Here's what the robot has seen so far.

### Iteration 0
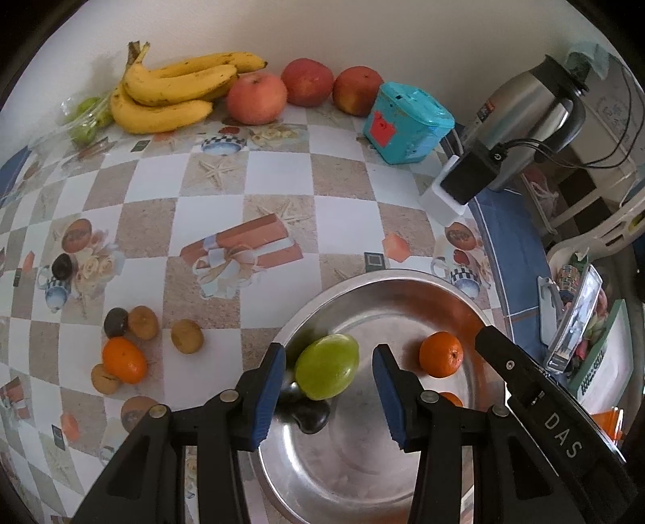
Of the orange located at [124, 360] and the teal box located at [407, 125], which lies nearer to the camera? In this photo, of the orange located at [124, 360] and the teal box located at [407, 125], the one closer to the camera is the orange.

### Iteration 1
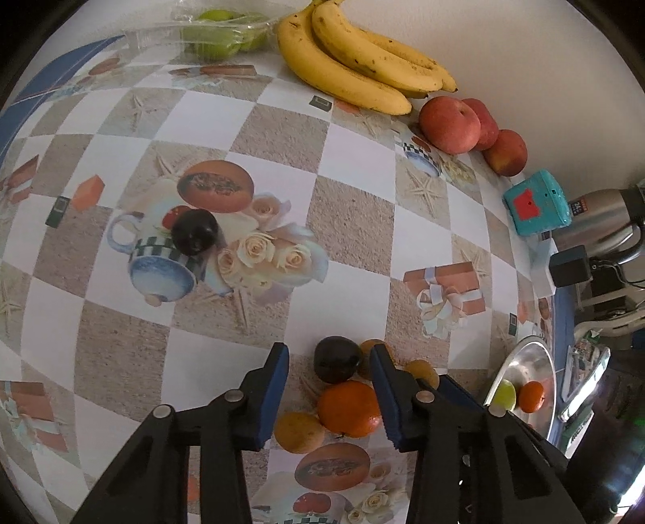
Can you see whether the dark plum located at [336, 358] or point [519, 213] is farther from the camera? Of the dark plum located at [336, 358] and point [519, 213], the one farther from the camera is point [519, 213].
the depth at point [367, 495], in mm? From the lens, point [367, 495] is about 132 mm away.
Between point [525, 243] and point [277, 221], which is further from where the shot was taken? Between point [525, 243] and point [277, 221], the one that lies farther from the camera is point [525, 243].
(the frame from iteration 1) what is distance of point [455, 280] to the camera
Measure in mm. Point [455, 280] is at a depth of 199 mm.
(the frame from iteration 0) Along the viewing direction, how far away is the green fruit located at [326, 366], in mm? The green fruit located at [326, 366] is at a depth of 155 mm.
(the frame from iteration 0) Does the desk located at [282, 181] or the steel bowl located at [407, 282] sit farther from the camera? As for the desk located at [282, 181] and the steel bowl located at [407, 282], the farther away is the desk.
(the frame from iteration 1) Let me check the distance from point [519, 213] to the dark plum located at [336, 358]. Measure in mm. distance from point [519, 213] to the dark plum located at [336, 358] is roughly 334 mm
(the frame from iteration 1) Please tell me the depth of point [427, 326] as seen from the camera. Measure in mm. Point [427, 326] sits 178 mm from the camera.
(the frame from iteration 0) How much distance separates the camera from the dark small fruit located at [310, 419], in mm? Relative to the camera, the dark small fruit located at [310, 419] sits at a depth of 152 mm.
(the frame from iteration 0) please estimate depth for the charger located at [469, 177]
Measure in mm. The camera is separated from the charger located at [469, 177] by 209 mm.
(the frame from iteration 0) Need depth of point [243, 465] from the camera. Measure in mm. The camera is separated from point [243, 465] by 145 mm.
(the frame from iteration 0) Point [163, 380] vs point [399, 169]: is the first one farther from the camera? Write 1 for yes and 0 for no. 0
